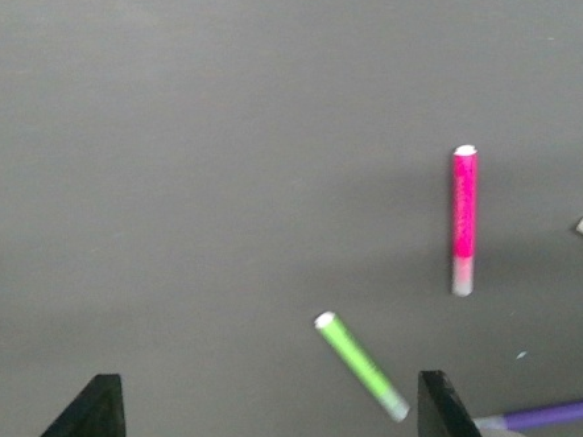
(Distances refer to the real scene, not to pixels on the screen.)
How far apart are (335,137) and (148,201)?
0.553 ft

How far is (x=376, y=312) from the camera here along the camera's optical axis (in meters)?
0.468

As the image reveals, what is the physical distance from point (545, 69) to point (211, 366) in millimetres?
392

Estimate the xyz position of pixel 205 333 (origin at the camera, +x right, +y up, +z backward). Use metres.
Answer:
(-0.080, -0.106, -0.476)

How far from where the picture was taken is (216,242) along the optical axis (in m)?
0.451

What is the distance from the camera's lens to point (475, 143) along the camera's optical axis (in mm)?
423

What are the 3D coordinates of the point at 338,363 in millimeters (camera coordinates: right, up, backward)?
(44, -137, -483)

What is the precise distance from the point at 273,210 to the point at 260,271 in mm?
57

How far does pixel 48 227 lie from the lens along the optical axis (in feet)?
1.474

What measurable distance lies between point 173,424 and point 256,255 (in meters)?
0.196

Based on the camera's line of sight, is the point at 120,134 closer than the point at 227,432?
Yes

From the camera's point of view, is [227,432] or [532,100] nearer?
[532,100]

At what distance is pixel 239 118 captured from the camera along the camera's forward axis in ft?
1.378

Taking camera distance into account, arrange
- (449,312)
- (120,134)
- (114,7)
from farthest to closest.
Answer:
(449,312) > (120,134) > (114,7)

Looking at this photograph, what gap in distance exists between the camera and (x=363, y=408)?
49.6cm

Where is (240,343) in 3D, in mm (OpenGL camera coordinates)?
(-47, -117, -479)

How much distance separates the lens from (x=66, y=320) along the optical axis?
475 millimetres

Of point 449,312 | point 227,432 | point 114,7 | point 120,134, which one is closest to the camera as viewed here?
point 114,7

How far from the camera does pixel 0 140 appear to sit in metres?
0.428

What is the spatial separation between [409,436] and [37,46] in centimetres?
48.5

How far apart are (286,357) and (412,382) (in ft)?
0.403

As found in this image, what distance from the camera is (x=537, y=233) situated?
0.444 metres

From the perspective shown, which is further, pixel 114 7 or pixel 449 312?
pixel 449 312
